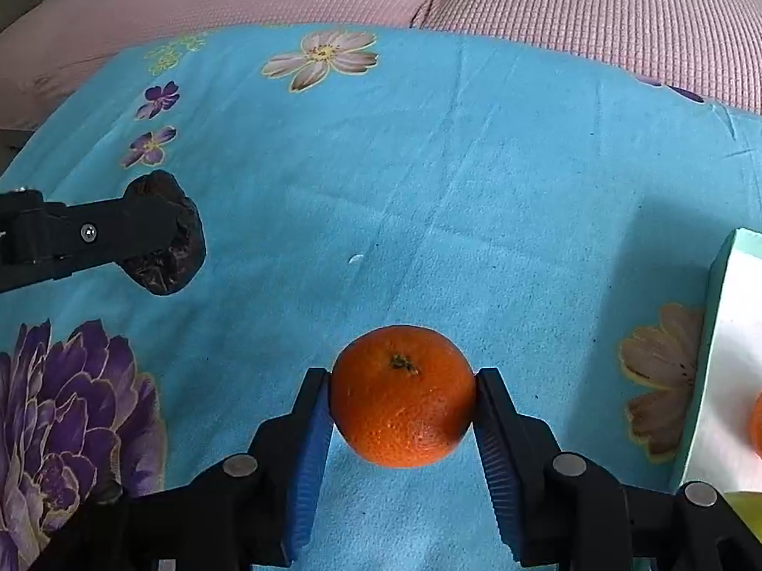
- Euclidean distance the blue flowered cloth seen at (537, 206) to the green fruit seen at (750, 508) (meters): 0.162
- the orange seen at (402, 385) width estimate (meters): 0.035
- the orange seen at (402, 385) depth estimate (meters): 0.101
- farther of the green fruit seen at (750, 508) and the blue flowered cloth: blue flowered cloth
